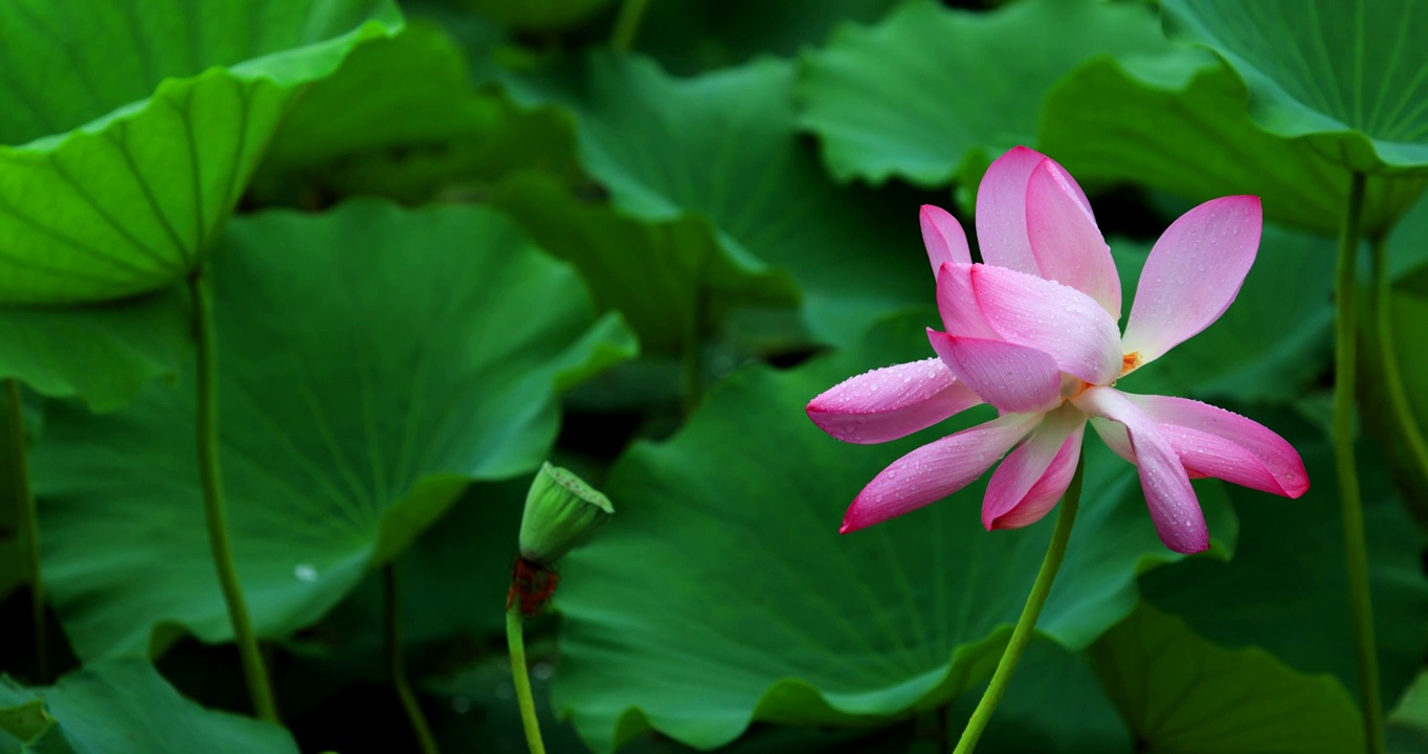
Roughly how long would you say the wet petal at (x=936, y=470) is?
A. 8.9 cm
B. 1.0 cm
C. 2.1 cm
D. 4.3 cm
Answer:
A
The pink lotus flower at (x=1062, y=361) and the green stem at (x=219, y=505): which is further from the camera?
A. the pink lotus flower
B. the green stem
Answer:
B
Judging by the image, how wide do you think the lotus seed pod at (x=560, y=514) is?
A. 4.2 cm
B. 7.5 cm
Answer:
A
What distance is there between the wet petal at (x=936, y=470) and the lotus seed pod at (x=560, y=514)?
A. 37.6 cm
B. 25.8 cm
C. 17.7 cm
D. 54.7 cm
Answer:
C
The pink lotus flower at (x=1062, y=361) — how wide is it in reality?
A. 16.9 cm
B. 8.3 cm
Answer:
A
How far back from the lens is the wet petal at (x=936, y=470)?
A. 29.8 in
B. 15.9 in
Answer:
A
